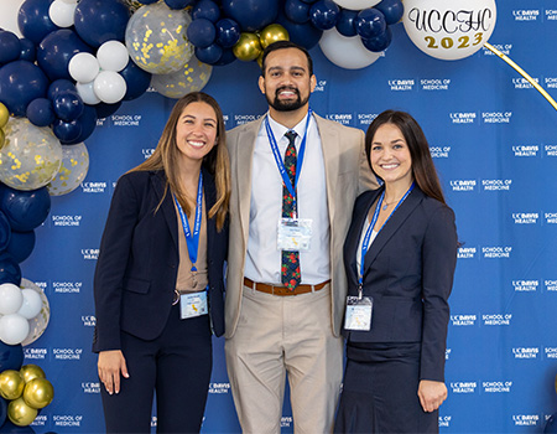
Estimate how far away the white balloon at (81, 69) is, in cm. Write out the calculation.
Opposite edges: (68, 67), (99, 67)
Physical span ≈ 14.2 cm
Apparent span = 99 - 68 = 31 px
Focal length ≈ 600 px
Depth = focal length · physical span / apparent span = 600 · 14.2 / 31 = 274.8 cm
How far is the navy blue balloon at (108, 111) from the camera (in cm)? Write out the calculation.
Opposite edges: (94, 106), (120, 105)
Physical span ≈ 12.8 cm
Apparent span = √((120 - 94)² + (106 - 105)²) = 26 px
Depth = focal length · physical span / apparent span = 600 · 12.8 / 26 = 295.4 cm
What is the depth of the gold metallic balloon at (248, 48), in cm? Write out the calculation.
Opposite edges: (232, 49), (261, 49)
Physical span ≈ 13.5 cm
Apparent span = 261 - 232 = 29 px
Depth = focal length · physical span / apparent span = 600 · 13.5 / 29 = 279.3 cm
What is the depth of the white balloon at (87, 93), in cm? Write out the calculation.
Opposite edges: (84, 83), (92, 105)
Physical span ≈ 10.8 cm
Apparent span = √((92 - 84)² + (105 - 83)²) = 23 px
Depth = focal length · physical span / apparent span = 600 · 10.8 / 23 = 281.7 cm
